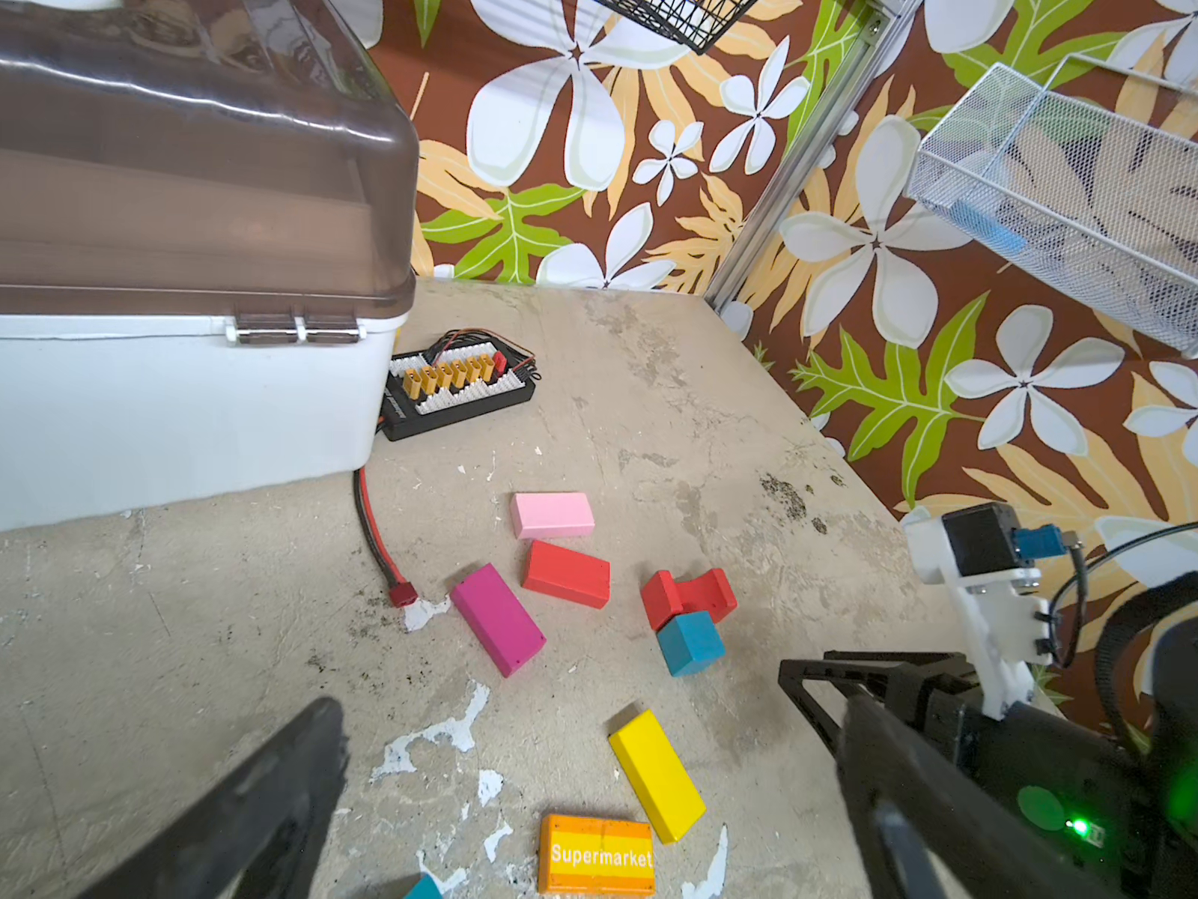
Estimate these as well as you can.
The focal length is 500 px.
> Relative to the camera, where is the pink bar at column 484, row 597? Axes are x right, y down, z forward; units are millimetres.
(-68, 89, 314)
